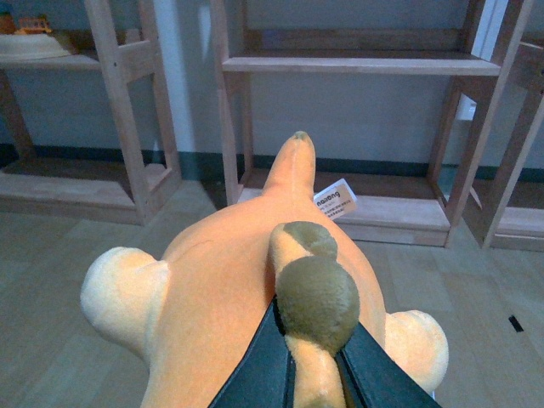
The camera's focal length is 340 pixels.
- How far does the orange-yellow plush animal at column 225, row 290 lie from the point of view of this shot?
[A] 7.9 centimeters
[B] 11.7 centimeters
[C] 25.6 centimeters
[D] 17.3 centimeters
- B
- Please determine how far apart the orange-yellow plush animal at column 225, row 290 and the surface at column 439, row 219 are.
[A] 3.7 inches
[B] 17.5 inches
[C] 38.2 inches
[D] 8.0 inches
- C
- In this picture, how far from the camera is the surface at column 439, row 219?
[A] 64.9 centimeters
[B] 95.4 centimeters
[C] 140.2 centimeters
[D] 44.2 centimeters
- B
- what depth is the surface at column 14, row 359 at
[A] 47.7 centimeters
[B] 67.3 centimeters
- B
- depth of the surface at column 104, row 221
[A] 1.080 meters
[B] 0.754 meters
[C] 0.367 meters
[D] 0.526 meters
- A
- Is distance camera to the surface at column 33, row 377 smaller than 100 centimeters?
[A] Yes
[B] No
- A
